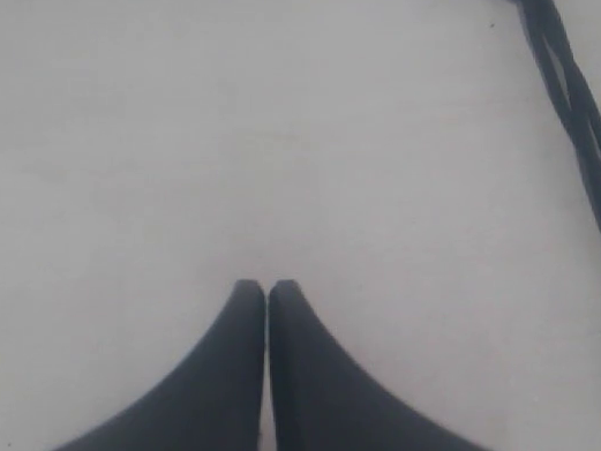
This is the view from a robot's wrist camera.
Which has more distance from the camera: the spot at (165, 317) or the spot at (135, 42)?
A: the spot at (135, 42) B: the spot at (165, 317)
A
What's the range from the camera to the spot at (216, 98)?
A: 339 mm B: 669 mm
A
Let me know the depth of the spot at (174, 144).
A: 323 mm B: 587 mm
A
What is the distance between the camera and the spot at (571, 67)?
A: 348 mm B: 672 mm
A
